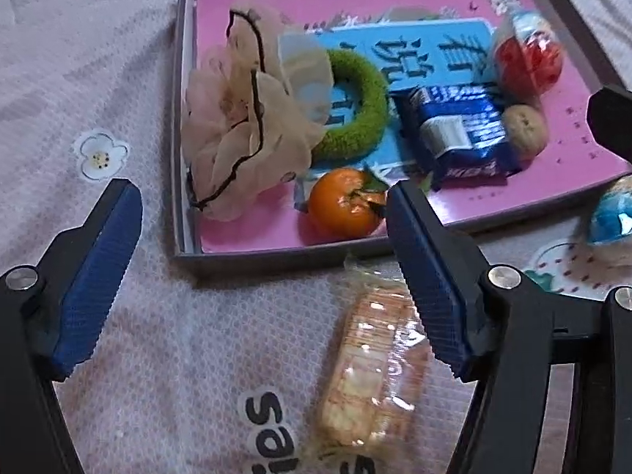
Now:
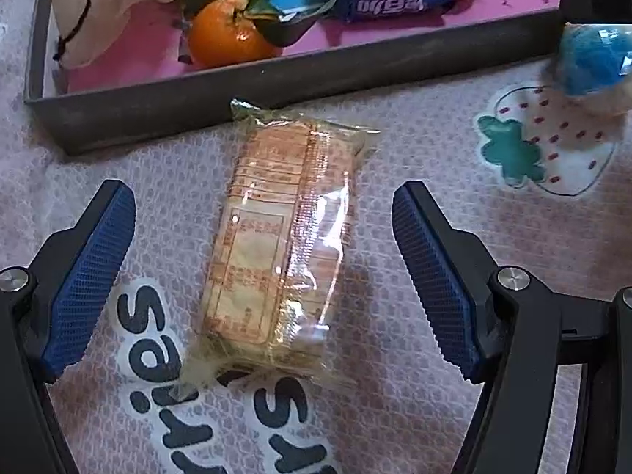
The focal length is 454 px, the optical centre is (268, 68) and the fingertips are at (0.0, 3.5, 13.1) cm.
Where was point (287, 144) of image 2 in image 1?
[388, 307]
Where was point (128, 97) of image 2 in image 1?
[261, 256]
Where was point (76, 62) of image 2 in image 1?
[214, 216]
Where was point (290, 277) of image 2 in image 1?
[385, 402]
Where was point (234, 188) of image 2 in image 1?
[348, 336]
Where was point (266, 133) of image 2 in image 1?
[373, 297]
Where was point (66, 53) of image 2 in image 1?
[206, 209]
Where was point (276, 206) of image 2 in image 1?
[379, 353]
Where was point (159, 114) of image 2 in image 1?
[285, 266]
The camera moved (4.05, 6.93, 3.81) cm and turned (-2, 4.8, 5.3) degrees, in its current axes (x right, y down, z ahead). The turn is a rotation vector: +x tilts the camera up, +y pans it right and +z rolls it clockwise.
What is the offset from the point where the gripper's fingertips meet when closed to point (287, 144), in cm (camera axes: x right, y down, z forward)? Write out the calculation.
In image 1: (388, 307)
Lens distortion: too large to triangulate
Estimated depth: about 14.3 cm
Right of the camera = (x - centre x) * depth / focal length = (287 - 268) * 14.3 / 454 = 0.6 cm
Down from the camera = (y - centre y) * depth / focal length = (144 - 68) * 14.3 / 454 = 2.4 cm
From the fingertips = (right, down, depth) - fingertips = (0.6, 2.4, 14.3) - (0.0, 3.5, 13.1) = (0.6, -1.1, 1.2) cm
Is that point where the fingertips would close? maybe
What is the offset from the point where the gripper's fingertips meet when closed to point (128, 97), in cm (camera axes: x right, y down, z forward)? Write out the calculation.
In image 1: (261, 256)
Lens distortion: too large to triangulate
Estimated depth: about 15.7 cm
Right of the camera: about -5.0 cm
Down from the camera: about 1.0 cm
From the fingertips = (right, down, depth) - fingertips = (-5.0, 1.0, 15.7) - (0.0, 3.5, 13.1) = (-5.0, -2.5, 2.6) cm
Is that point where the fingertips would close? no
